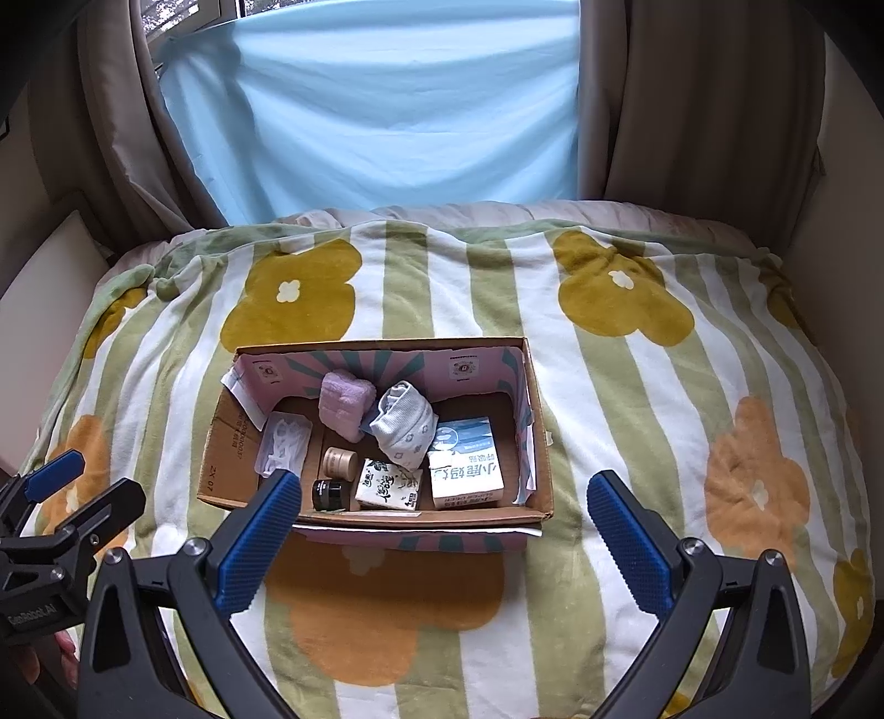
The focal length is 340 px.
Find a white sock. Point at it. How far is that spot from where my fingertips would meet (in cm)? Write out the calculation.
Where the fingertips would meet: at (445, 472), depth ≈ 12.9 cm
White sock: at (403, 430), depth ≈ 31.2 cm
Ahead = object depth - fingertip depth = 31.2 - 12.9 = 18.3 cm
Right of the fingertips ≈ -3.7 cm
Down from the fingertips ≈ 1.2 cm
Straight-line distance = √(ahead² + right² + down²) = √(18.3² + (-3.7)² + 1.2²) = 18.7 cm
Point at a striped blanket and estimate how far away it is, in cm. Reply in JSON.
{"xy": [679, 373], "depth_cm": 39.4}
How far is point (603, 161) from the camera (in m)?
0.700
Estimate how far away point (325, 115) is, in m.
0.646
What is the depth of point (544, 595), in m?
0.262
